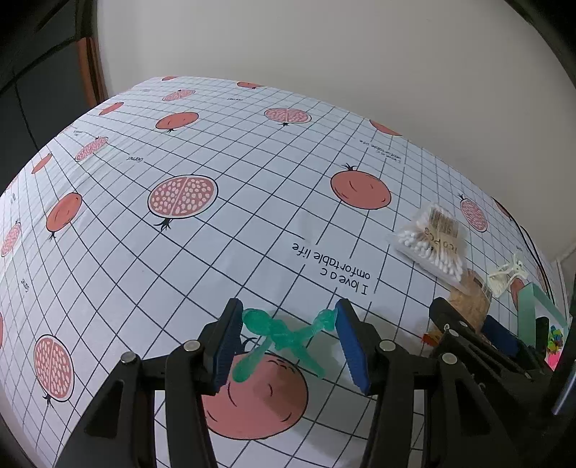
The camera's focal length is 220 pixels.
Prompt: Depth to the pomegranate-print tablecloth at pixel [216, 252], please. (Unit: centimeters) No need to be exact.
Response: 16 cm.

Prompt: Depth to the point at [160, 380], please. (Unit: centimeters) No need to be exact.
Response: 6 cm.

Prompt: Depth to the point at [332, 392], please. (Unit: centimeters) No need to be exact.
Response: 12 cm.

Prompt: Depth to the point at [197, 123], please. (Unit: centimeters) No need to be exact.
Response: 27 cm.

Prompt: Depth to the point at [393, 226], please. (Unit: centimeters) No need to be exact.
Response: 20 cm.

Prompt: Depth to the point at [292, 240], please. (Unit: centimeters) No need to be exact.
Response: 18 cm.

